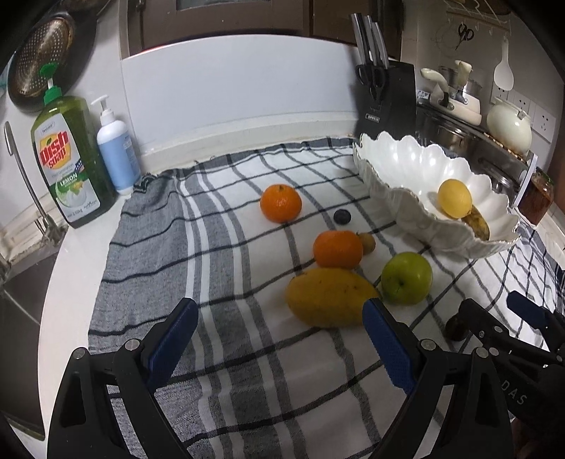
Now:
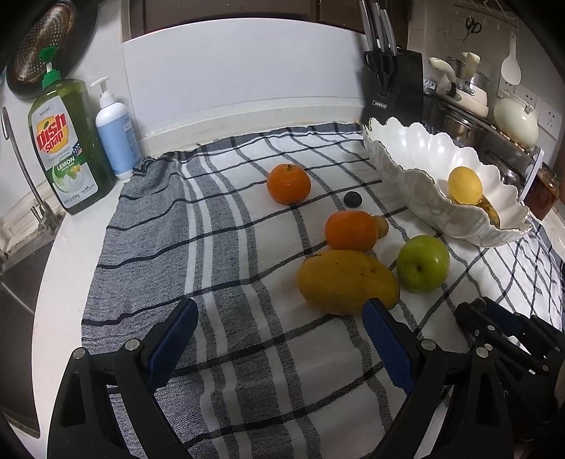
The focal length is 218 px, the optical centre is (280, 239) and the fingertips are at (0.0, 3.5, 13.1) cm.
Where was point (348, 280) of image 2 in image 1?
[332, 296]
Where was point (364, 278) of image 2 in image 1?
[347, 294]
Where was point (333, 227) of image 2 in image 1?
[320, 247]
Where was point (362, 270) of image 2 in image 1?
[345, 288]
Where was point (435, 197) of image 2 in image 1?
[420, 214]
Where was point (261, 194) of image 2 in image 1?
[255, 213]
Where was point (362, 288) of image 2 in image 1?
[346, 303]
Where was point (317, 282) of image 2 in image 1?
[304, 298]
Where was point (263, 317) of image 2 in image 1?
[255, 329]
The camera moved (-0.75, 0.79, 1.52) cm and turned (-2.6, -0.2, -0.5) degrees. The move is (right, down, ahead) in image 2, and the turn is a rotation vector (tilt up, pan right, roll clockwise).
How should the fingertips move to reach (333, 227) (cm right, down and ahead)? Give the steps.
Same point in image 1: (320, 247)
Lens distortion: too large to triangulate
Depth: about 17.1 cm
Right of the camera: about 4.3 cm
Down from the camera: about -1.0 cm
Offset = (right, down, depth) - fingertips = (4.3, -1.0, 17.1) - (0.0, 3.5, 13.1) = (4.3, -4.5, 4.0) cm
Between the fingers? no
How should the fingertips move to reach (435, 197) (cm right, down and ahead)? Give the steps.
Same point in image 1: (420, 214)
Lens distortion: too large to triangulate
Depth: about 16.0 cm
Right of the camera: about 14.3 cm
Down from the camera: about -3.9 cm
Offset = (right, down, depth) - fingertips = (14.3, -3.9, 16.0) - (0.0, 3.5, 13.1) = (14.3, -7.4, 2.9) cm
Between the fingers? no
